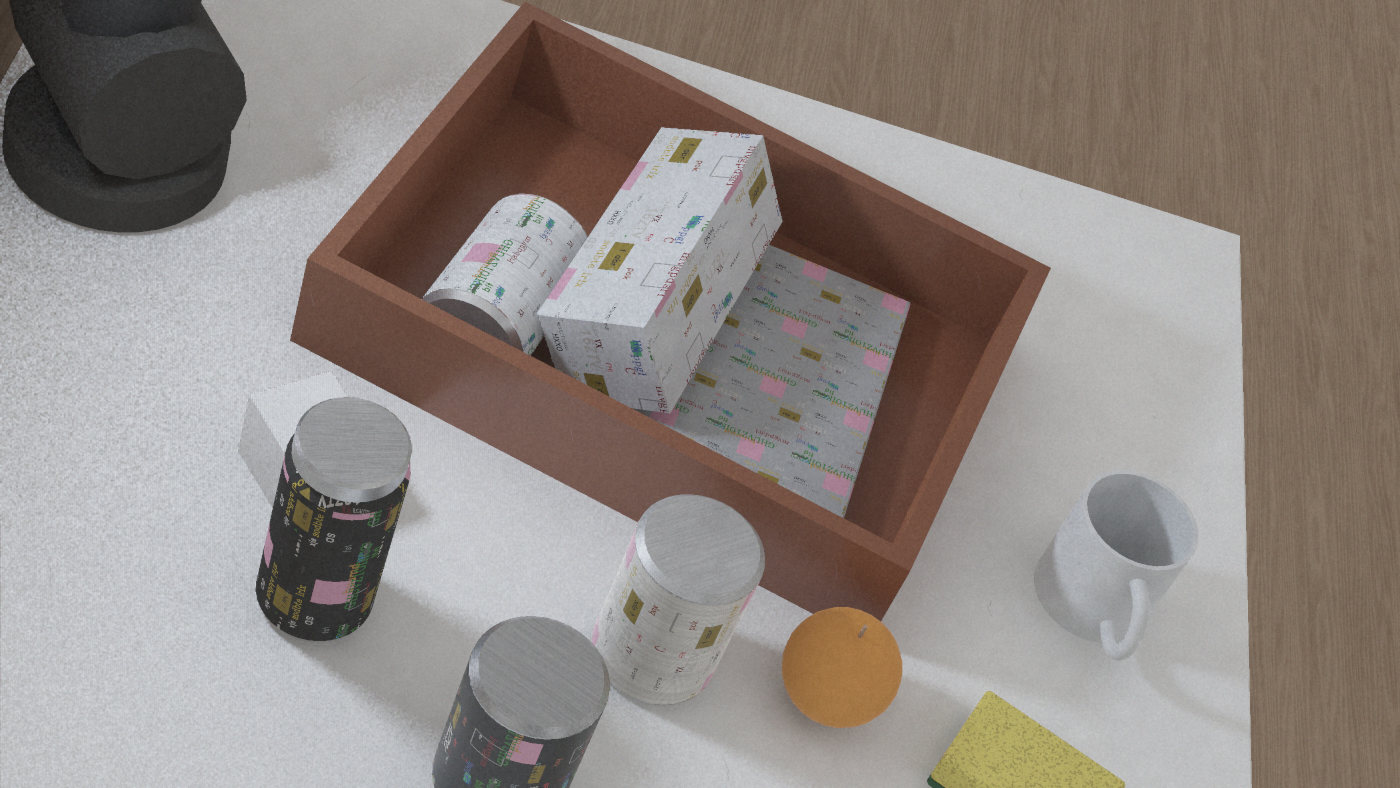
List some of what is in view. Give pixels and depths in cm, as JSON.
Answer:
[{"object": "can", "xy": [523, 708], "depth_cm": 115.5}]

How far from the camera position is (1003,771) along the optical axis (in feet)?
4.306

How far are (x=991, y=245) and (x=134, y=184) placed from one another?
0.557m

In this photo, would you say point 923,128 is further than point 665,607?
Yes

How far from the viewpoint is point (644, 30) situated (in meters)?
2.709

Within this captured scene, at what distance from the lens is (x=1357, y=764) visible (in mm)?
2280

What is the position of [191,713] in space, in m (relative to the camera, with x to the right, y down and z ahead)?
(-0.272, 0.171, 1.228)

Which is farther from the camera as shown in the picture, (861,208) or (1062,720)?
(861,208)

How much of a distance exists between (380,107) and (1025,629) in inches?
22.07

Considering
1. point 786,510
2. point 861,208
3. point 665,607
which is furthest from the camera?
point 861,208

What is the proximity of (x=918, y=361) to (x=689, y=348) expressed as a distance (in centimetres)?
19.8

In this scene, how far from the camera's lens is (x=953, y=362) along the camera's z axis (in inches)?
61.27

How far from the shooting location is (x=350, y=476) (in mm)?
1176

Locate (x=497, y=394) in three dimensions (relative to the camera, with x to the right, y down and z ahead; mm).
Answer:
(-121, 0, 1371)

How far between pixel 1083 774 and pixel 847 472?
0.795 feet

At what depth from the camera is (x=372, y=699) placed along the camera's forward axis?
4.148 feet

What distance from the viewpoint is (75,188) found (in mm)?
1401

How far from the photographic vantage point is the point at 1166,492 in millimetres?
1426
